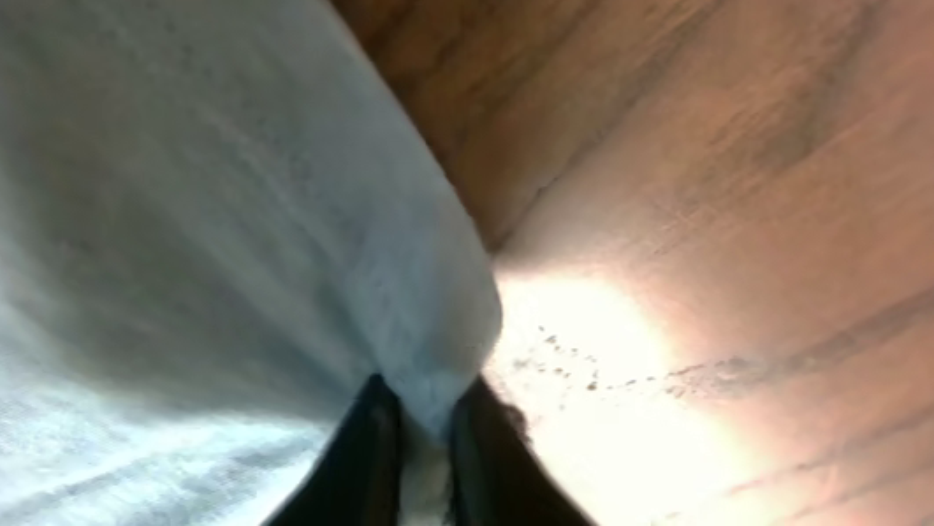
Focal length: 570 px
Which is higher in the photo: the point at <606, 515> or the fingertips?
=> the fingertips
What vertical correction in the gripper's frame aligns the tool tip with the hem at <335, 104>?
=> up 0.051 metres
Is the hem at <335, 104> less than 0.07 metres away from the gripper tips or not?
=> yes
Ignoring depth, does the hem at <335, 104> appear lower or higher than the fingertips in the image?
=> higher
